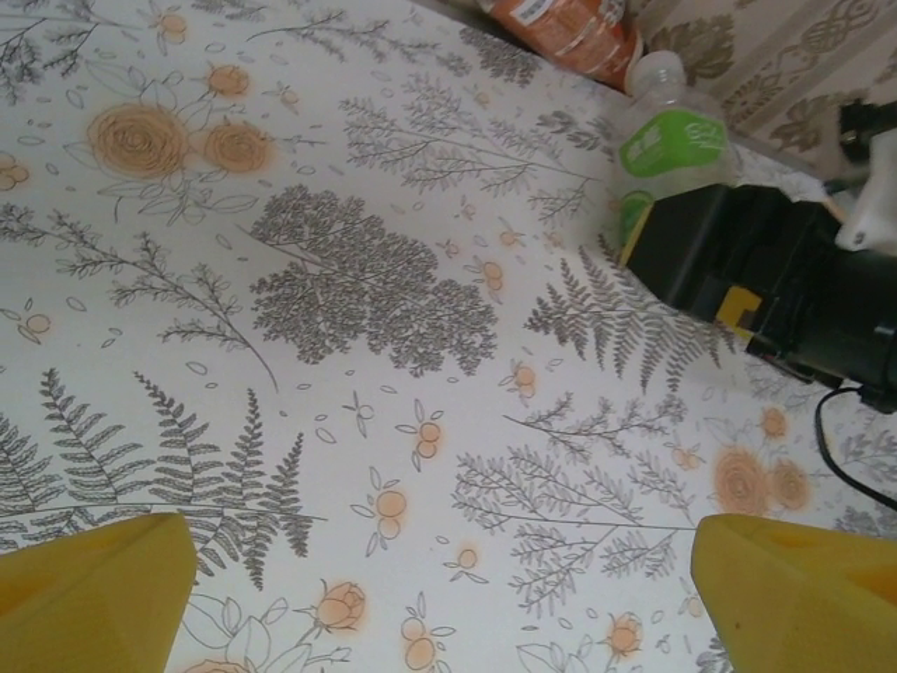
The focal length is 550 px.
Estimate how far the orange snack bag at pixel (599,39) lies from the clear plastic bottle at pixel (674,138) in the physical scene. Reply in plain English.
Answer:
8.0 centimetres or so.
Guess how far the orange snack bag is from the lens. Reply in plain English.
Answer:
Roughly 33.5 centimetres.
